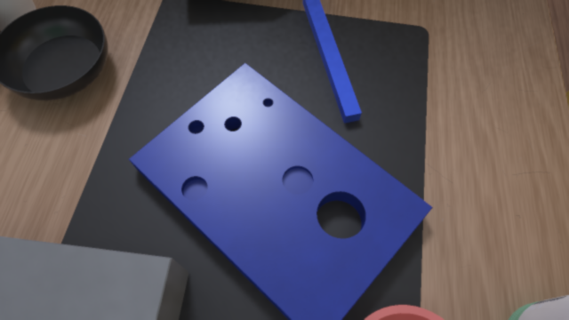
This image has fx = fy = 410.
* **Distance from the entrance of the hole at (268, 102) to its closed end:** 0.7 centimetres
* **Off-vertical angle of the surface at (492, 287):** 90 deg
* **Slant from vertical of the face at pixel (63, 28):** 44 deg
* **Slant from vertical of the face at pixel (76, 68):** 90 deg
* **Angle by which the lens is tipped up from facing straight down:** 26 deg
